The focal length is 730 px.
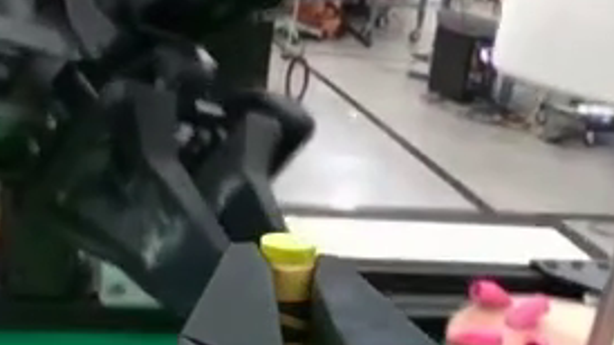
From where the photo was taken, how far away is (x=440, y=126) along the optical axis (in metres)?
3.992

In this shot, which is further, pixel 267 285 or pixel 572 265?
pixel 572 265

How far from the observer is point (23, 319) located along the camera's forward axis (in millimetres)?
362

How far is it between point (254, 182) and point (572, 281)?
0.924ft

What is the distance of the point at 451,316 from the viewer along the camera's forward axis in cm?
42.4

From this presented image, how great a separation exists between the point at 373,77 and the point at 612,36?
4.542 m

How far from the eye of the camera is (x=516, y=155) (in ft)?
11.964

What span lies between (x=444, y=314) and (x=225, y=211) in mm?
194

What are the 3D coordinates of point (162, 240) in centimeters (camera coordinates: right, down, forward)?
(-4.8, 2.2, 23.7)

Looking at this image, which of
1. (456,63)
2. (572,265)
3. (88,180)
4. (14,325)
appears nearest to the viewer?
(88,180)

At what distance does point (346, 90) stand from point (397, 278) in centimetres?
402.6

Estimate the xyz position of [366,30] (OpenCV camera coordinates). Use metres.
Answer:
(0.390, -0.981, 5.101)

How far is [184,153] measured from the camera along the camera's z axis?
28.5 centimetres

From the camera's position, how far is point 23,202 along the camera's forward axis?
0.236 metres

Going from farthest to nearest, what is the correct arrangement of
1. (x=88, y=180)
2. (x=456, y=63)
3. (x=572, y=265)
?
(x=456, y=63) > (x=572, y=265) > (x=88, y=180)

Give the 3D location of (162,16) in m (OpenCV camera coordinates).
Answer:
(-0.052, -0.055, 0.255)

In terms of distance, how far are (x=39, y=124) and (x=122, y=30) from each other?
0.056 meters

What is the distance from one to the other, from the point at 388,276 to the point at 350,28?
480.7 centimetres

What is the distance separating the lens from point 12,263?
0.365 metres

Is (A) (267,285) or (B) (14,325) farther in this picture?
(B) (14,325)

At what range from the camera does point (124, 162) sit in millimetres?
237

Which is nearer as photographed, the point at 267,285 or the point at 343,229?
the point at 267,285

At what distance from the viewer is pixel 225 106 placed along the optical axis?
0.287 meters
